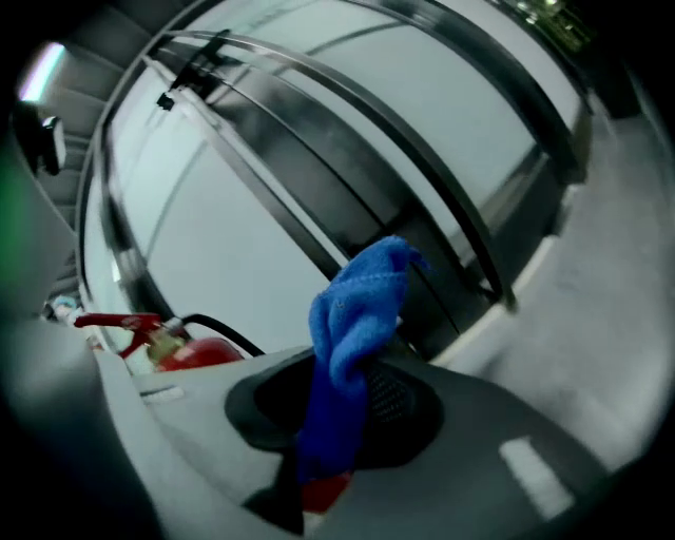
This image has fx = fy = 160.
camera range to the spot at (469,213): 21.8 cm
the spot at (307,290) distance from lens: 35.1 cm
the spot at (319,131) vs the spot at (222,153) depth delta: 5.9 cm
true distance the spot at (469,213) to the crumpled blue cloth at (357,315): 27.4 cm
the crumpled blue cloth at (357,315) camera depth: 9.4 cm
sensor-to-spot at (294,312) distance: 36.3 cm
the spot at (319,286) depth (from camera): 34.7 cm
